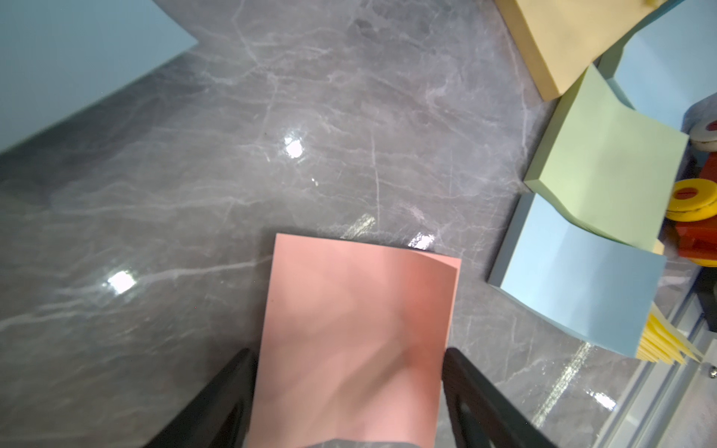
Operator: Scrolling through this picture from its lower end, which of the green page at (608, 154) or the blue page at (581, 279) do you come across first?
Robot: the blue page
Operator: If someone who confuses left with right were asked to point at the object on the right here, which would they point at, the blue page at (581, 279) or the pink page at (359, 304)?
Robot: the pink page
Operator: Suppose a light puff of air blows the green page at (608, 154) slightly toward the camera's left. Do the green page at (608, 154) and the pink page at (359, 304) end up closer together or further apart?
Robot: closer together
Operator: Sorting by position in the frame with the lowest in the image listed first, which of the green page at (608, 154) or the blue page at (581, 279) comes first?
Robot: the blue page
